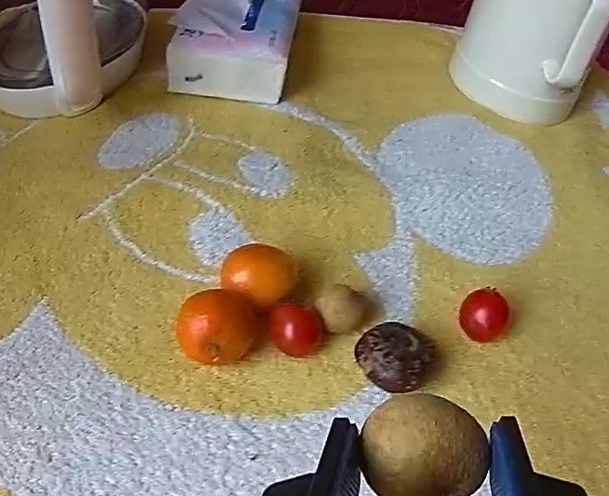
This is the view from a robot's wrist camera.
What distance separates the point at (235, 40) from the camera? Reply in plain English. The estimated depth of the point at (235, 40) from the camera is 41.6 cm.
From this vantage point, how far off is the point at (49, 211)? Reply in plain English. The point at (49, 211) is at a depth of 34.7 cm.
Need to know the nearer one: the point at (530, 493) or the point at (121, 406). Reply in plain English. Comparing the point at (530, 493) with the point at (121, 406), the nearer to the camera is the point at (530, 493).
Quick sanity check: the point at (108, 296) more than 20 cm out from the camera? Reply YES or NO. YES.
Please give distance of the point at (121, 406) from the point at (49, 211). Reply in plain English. The 3D distance between the point at (121, 406) and the point at (49, 211) comes to 14.5 cm.
